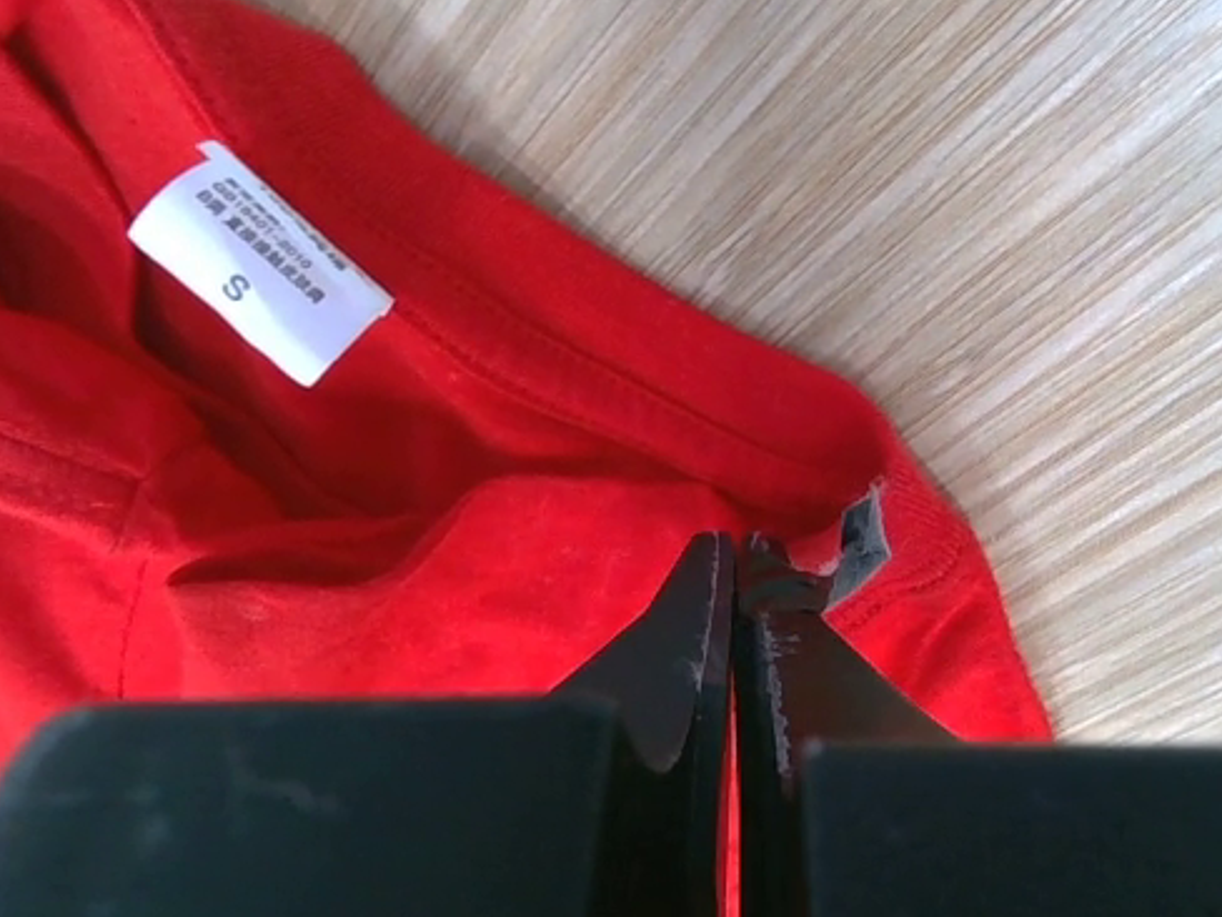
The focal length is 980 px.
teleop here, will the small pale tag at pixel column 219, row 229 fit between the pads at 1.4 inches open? Yes.
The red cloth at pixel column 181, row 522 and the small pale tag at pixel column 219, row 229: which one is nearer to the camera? The small pale tag.
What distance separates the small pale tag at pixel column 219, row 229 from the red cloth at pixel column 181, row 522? 58 millimetres.
